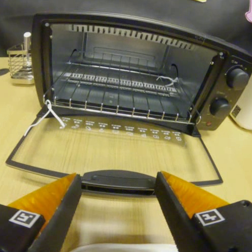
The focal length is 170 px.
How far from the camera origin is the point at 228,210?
70 millimetres

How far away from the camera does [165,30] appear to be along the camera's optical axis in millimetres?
162

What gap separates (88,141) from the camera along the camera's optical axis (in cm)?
24.6

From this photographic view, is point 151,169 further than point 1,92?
No

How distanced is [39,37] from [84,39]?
21.9 centimetres

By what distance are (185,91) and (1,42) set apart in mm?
681

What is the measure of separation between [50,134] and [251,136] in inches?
17.60

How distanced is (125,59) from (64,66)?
176 millimetres

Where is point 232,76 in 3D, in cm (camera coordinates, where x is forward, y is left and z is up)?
(19.6, -15.7, 7.9)

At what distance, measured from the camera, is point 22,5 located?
343 millimetres

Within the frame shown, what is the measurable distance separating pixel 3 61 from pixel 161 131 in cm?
60.9

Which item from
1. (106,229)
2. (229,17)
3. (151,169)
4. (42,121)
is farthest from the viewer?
(229,17)

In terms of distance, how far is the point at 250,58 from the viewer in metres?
0.18

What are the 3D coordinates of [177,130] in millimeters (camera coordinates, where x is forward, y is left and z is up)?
(285, -92, -10)

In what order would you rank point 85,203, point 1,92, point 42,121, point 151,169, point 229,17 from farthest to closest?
1. point 229,17
2. point 1,92
3. point 42,121
4. point 151,169
5. point 85,203

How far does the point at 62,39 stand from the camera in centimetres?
22.0

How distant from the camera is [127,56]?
15.44 inches

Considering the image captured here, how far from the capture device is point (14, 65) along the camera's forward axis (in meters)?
0.30

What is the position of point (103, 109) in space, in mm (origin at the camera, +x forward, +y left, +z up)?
(264, 36, 30)

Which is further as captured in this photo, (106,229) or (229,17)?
(229,17)

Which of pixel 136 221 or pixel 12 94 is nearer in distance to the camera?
pixel 136 221

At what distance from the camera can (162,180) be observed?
133 millimetres

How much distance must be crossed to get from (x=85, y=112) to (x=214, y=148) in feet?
0.81
